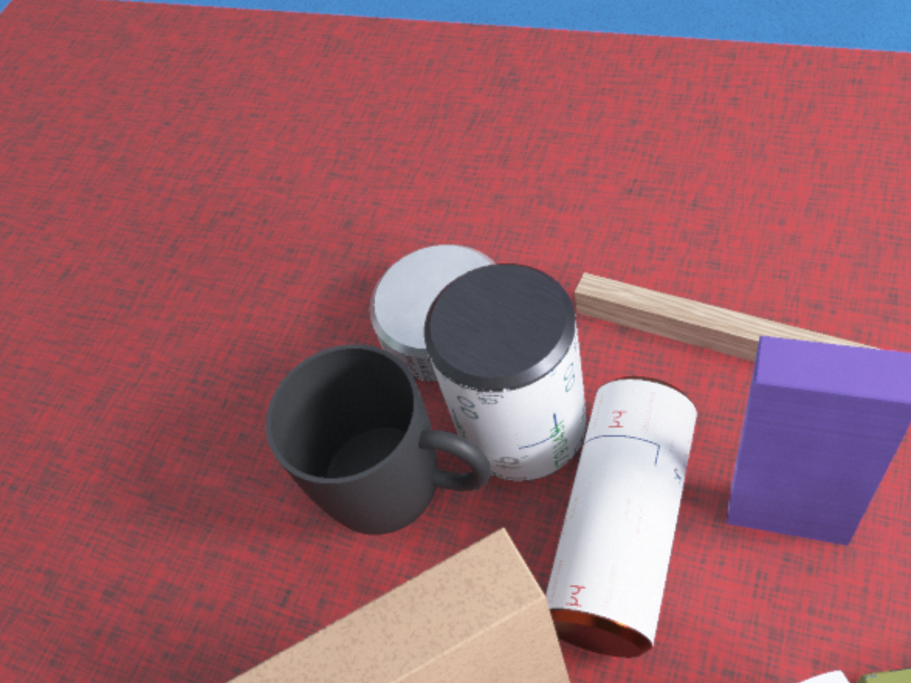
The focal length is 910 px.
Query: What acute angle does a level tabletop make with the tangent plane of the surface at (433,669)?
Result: 89°
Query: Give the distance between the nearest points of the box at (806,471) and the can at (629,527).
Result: 23 millimetres
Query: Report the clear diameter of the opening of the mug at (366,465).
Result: 75 millimetres
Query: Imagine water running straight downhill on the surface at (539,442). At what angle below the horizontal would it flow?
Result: 90°
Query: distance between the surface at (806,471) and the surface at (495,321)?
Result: 155 millimetres
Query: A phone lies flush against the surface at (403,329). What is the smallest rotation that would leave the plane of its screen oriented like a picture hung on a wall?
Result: 90°
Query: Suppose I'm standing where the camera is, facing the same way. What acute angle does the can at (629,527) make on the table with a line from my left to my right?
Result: 73°
